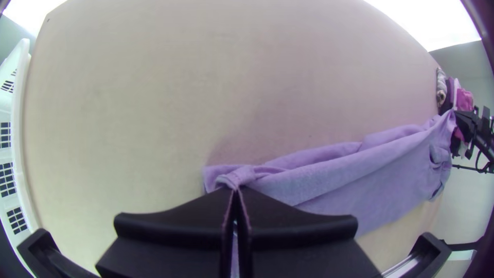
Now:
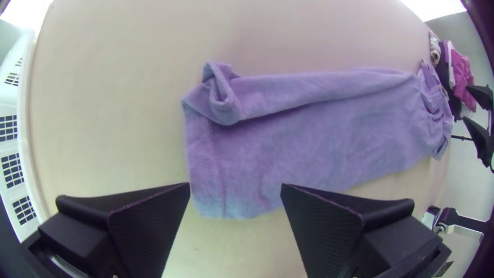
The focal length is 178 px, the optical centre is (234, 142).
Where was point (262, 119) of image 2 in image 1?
hidden
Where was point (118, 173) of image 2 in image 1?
hidden
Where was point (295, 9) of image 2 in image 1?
[319, 65]
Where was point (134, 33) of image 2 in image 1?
[136, 82]
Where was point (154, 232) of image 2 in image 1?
on the gripper
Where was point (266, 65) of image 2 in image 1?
[283, 139]
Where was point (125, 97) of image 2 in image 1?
[128, 161]
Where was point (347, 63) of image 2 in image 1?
[362, 128]
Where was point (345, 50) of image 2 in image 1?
[361, 114]
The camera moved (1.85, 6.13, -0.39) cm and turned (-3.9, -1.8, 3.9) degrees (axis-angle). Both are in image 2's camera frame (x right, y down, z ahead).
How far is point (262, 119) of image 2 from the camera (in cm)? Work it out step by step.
In image 1: hidden, so can't triangulate
Estimated depth ≈ 15.5 cm
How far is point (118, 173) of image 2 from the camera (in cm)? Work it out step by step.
In image 1: hidden, so can't triangulate
Estimated depth ≈ 16.2 cm
